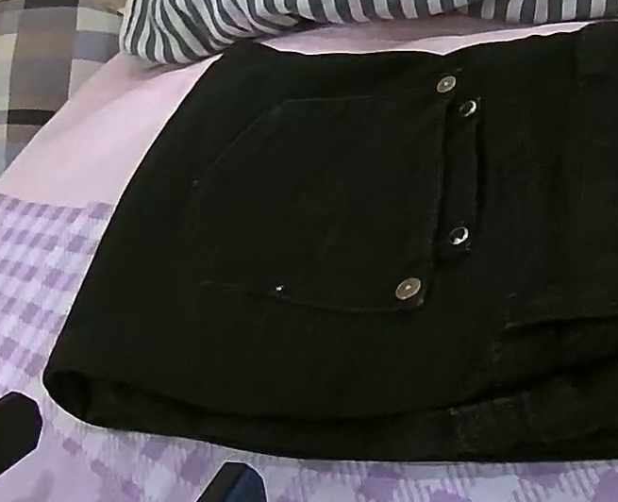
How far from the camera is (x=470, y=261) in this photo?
0.599ft

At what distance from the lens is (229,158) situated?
27.1 centimetres

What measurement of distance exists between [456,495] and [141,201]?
0.19 m

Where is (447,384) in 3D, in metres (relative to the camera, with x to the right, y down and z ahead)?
(0.039, 0.038, 0.158)

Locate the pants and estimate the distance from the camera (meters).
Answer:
(378, 239), 0.210 meters

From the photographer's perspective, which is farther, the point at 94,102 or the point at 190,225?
the point at 94,102

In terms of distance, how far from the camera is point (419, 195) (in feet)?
0.70

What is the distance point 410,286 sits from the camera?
0.620ft

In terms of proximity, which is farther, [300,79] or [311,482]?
[300,79]

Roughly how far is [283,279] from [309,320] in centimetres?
2.4

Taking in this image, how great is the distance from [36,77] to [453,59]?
0.45m

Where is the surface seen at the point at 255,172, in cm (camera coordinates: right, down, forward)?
(-2.5, -3.5, 25.9)

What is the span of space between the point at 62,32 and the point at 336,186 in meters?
0.47

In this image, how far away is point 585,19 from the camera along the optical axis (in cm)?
30.7

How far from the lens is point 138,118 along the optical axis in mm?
419

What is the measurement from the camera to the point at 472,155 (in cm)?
21.1

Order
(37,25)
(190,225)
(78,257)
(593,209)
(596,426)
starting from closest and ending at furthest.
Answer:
(596,426)
(593,209)
(190,225)
(78,257)
(37,25)

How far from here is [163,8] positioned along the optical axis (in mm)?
436
